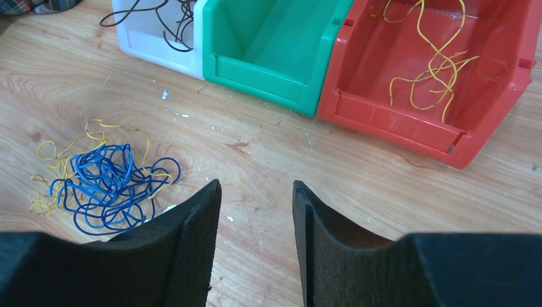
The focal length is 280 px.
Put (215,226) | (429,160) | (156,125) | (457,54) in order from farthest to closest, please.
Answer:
(156,125) → (457,54) → (429,160) → (215,226)

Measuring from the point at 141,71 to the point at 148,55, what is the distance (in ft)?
0.16

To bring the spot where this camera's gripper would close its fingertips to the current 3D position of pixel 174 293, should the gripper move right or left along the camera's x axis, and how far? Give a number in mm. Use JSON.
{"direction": "left", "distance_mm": 21}

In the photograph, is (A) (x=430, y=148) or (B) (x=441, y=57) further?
(B) (x=441, y=57)

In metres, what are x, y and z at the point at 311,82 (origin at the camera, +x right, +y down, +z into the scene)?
(0.035, -0.057, 0.225)

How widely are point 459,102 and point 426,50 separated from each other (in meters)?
0.06

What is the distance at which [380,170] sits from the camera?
9.47 inches

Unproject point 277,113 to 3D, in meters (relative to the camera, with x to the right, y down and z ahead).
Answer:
(0.009, -0.039, 0.280)

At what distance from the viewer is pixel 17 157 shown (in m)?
0.33

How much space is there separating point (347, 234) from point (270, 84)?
0.626 feet

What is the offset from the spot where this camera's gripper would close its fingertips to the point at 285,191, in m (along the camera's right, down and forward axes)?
(0.021, 0.017, 0.102)

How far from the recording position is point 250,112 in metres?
0.29

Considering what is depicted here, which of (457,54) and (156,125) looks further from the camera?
(156,125)

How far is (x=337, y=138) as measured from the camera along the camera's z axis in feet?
0.85

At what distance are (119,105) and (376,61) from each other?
29.3cm

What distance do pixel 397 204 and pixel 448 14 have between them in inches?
8.06

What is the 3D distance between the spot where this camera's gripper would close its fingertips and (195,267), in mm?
59

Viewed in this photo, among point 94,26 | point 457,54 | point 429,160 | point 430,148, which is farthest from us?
point 94,26

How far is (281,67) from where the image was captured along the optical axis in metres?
0.30

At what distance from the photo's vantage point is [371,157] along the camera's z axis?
0.25 m

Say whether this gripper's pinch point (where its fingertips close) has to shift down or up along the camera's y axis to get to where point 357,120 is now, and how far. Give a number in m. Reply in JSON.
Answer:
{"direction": "up", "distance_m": 0.045}

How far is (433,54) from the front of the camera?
26.5 cm

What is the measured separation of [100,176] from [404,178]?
0.911ft

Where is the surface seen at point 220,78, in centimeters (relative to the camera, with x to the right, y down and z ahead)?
(-4.7, -7.1, 26.7)

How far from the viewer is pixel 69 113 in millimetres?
339

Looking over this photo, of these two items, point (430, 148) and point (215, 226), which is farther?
point (430, 148)

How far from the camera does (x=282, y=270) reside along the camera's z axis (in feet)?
0.75
